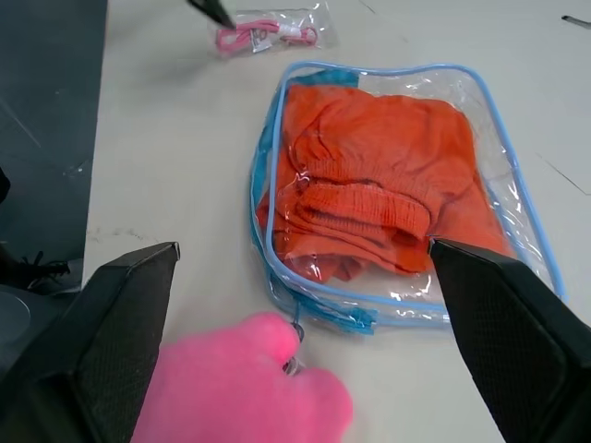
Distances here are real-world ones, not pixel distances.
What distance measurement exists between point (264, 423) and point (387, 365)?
0.096 meters

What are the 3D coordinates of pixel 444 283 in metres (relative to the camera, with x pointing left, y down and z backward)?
(-0.041, 0.017, -0.095)

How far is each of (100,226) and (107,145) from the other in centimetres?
9.4

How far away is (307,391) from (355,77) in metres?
0.287

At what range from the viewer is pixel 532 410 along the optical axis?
6.2cm

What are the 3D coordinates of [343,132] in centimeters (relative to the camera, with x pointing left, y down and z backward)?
(-4.2, -6.9, -28.7)

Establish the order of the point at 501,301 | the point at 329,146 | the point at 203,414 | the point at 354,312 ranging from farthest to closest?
the point at 329,146, the point at 354,312, the point at 203,414, the point at 501,301

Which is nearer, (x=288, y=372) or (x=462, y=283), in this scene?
(x=462, y=283)

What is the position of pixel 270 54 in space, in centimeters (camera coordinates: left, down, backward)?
(2.3, -19.4, -42.5)

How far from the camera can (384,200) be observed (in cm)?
24.1

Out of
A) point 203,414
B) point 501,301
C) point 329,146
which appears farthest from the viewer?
point 329,146

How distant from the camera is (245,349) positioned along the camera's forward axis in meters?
0.172

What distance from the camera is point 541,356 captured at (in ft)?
0.197

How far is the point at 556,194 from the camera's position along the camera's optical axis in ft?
1.034

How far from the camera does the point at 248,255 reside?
0.840 ft

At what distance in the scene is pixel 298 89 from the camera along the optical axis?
318 mm

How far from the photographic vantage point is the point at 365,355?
0.223 metres

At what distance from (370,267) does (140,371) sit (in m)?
0.189

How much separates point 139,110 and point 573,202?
0.403 meters

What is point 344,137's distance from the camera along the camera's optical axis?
0.283m

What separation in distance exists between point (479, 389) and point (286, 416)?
0.101 m

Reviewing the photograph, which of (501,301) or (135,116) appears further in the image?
(135,116)

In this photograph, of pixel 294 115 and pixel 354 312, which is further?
pixel 294 115
